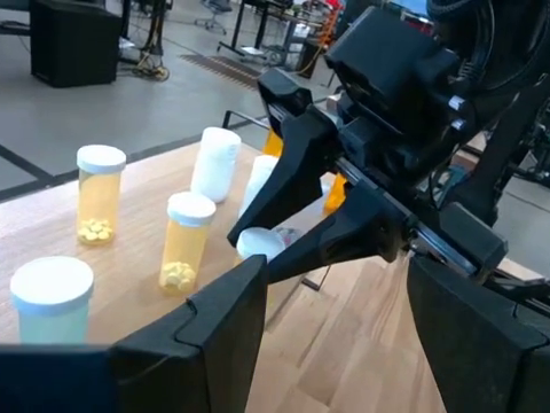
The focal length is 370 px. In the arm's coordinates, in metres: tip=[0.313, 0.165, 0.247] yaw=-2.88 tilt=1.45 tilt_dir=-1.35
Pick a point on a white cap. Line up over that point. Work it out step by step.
White cap: at (52, 282)
Going straight down, the gripper lands: below the picture
Error right in the picture ≈ -0.096 m
Error up in the picture ≈ 0.021 m
Picture right, in the arm's axes = (cos(yaw), sin(yaw)) = (cos(-2.88), sin(-2.88)) = (-0.966, -0.259)
Picture up, in the arm's axes = (-sin(yaw), cos(yaw)) = (0.259, -0.966)
Move = error right × picture right + error up × picture up = -0.096 × (-0.966, -0.259) + 0.021 × (0.259, -0.966) = (0.098, 0.005) m
Target = tip + move = (0.313, 0.165) + (0.098, 0.005) = (0.411, 0.170) m
Distance to move = √(0.098² + 0.005²) = 0.098 m
Already lined up (within 0.02 m)? 0.098 ≥ 0.02, so no
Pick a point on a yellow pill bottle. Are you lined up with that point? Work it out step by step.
Yellow pill bottle: at (100, 158)
Going straight down, the gripper lands: below the picture
Error right in the picture ≈ -0.129 m
Error up in the picture ≈ 0.124 m
Picture right, in the arm's axes = (cos(yaw), sin(yaw)) = (cos(-2.88), sin(-2.88)) = (-0.966, -0.259)
Picture up, in the arm's axes = (-sin(yaw), cos(yaw)) = (0.259, -0.966)
Move = error right × picture right + error up × picture up = -0.129 × (-0.966, -0.259) + 0.124 × (0.259, -0.966) = (0.157, -0.086) m
Target = tip + move = (0.313, 0.165) + (0.157, -0.086) = (0.470, 0.079) m
Distance to move = √(0.157² + (-0.086)²) = 0.179 m
Lined up (within 0.02 m)? 0.179 ≥ 0.02, so no
